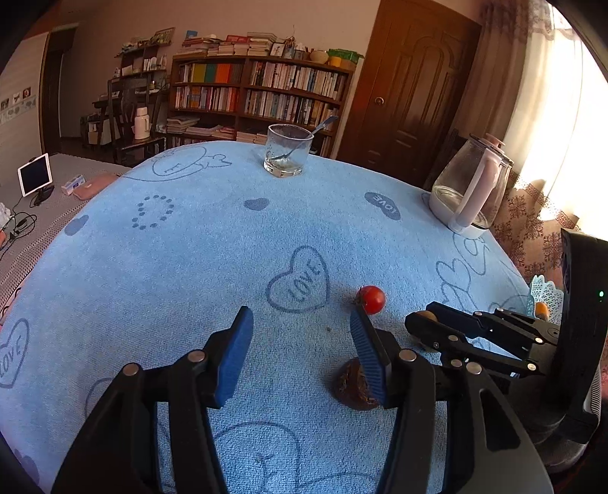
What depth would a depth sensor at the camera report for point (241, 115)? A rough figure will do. approx. 167 cm
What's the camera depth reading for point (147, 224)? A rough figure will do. approx. 21 cm
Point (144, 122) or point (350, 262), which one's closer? point (350, 262)
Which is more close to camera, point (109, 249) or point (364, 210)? point (109, 249)
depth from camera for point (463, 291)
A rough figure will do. approx. 25 cm
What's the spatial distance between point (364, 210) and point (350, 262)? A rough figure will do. approx. 13 cm
